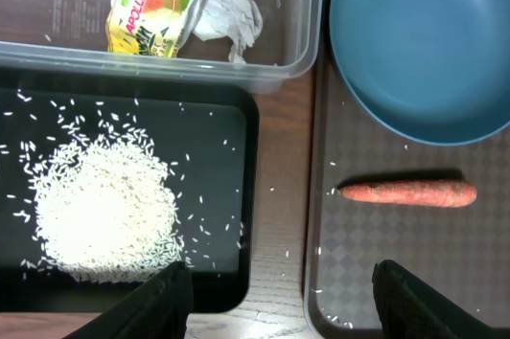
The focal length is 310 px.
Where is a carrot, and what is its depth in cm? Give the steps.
Location: (443, 193)
Edge pixels: (340, 193), (475, 193)
Span in the image = 475 - 340 = 135 px
True span ≈ 12.6 cm
Distance from the camera = focal length × true span / span in the image = 310 × 12.6 / 135 = 28.9 cm
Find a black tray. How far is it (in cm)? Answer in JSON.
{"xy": [219, 117], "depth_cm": 28.7}
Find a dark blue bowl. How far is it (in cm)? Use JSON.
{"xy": [443, 55], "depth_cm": 31.0}
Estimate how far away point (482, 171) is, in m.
0.32
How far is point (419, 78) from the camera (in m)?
0.31
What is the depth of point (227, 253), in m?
0.29
